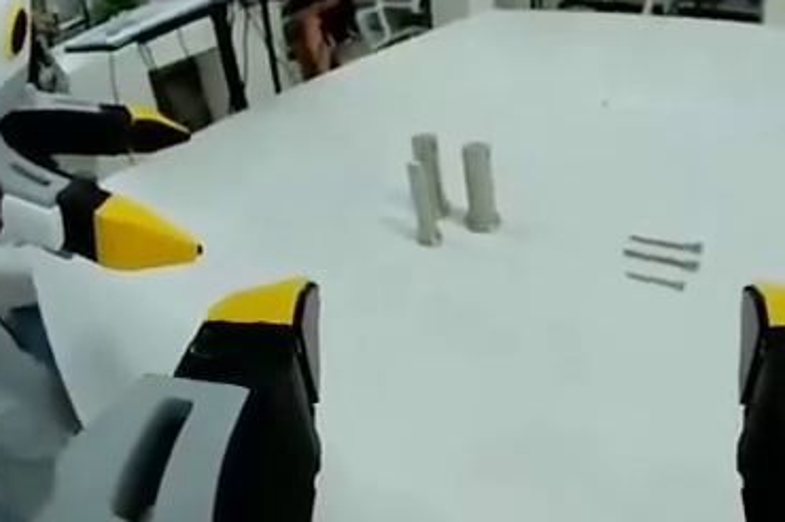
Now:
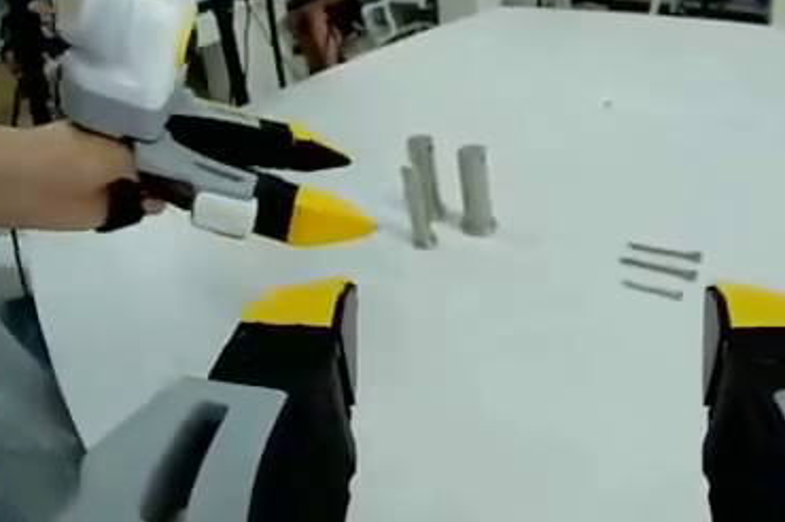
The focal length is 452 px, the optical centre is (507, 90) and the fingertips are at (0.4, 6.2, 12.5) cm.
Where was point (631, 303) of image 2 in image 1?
[635, 295]
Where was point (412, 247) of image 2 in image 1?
[418, 244]
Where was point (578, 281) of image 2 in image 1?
[583, 274]
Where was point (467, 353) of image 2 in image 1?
[476, 345]
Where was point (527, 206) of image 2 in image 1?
[529, 201]
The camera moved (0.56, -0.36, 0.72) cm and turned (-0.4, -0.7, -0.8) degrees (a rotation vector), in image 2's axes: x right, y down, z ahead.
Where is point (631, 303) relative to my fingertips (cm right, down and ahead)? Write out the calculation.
Same point in image 1: (635, 295)
Lens distortion: too large to triangulate
Estimated depth: about 23.9 cm
Right of the camera: about 7.4 cm
Down from the camera: about 12.6 cm
Offset = (right, down, depth) - fingertips = (7.4, 12.6, 23.9) - (0.4, 6.2, 12.5) = (7.0, 6.4, 11.4) cm
Between the fingers? no
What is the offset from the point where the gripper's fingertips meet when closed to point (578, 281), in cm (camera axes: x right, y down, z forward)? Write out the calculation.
Same point in image 1: (583, 274)
Lens distortion: too large to triangulate
Estimated depth: about 26.2 cm
Right of the camera: about 4.4 cm
Down from the camera: about 11.9 cm
Offset = (right, down, depth) - fingertips = (4.4, 11.9, 26.2) - (0.4, 6.2, 12.5) = (4.0, 5.7, 13.7) cm
Between the fingers? no
